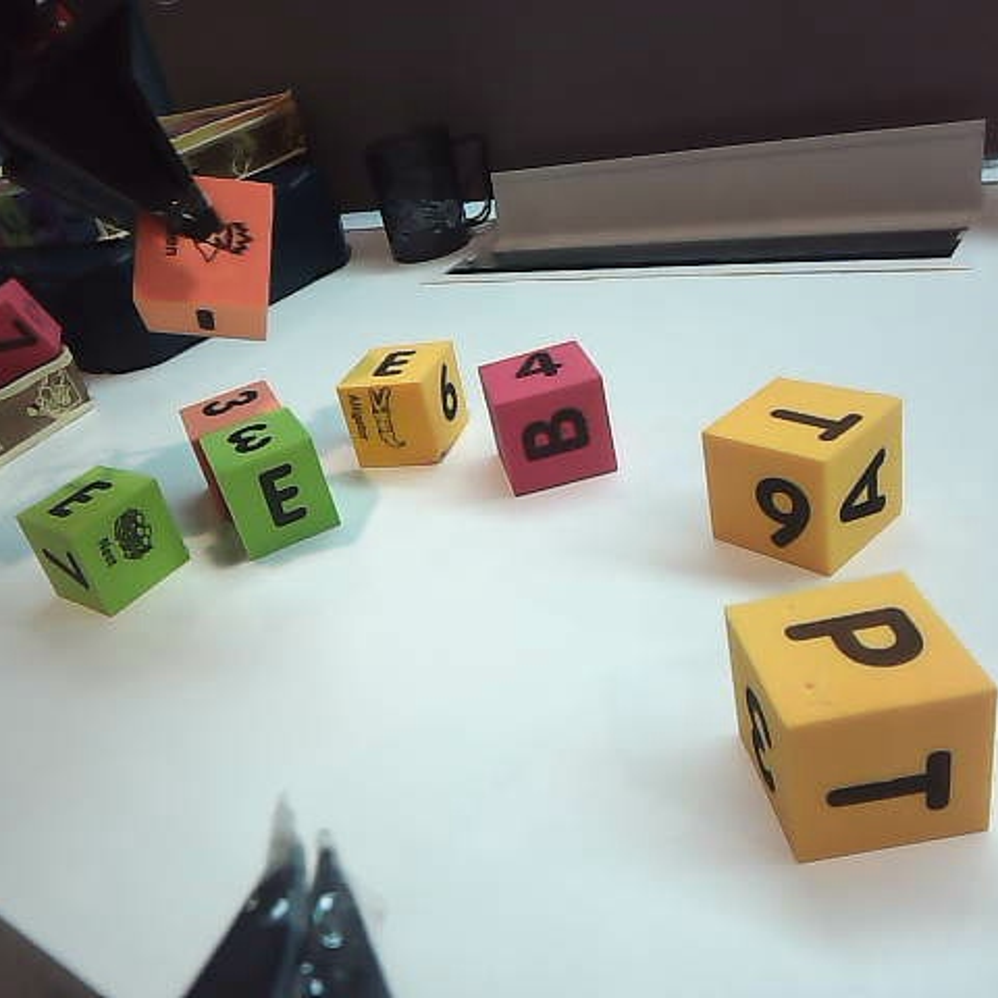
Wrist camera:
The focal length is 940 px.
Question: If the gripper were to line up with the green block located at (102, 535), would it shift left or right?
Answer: Left.

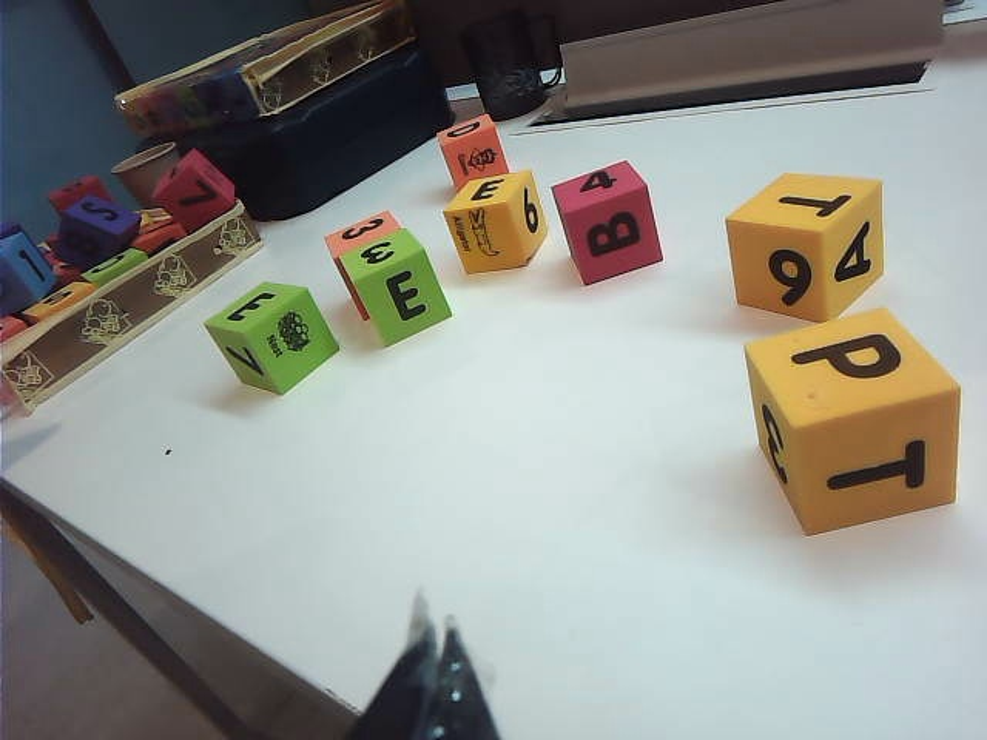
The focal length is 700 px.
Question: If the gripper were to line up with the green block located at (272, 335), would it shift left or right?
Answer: Left.

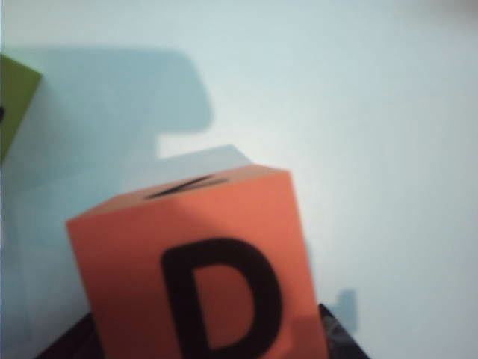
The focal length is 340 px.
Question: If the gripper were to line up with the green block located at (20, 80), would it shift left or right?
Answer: Left.

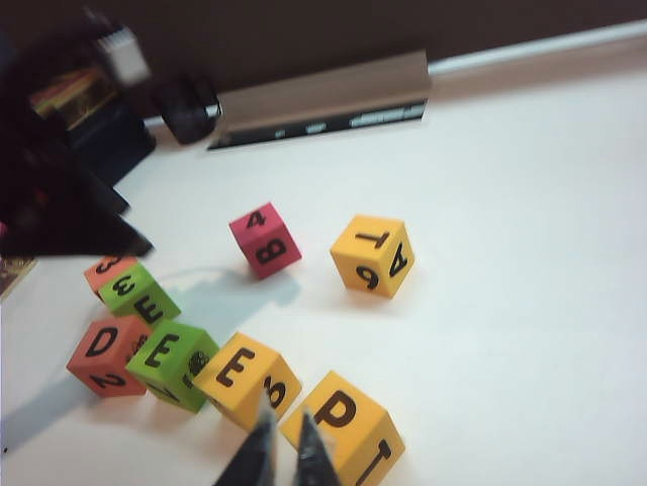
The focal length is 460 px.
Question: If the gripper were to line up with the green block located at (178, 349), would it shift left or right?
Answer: Left.

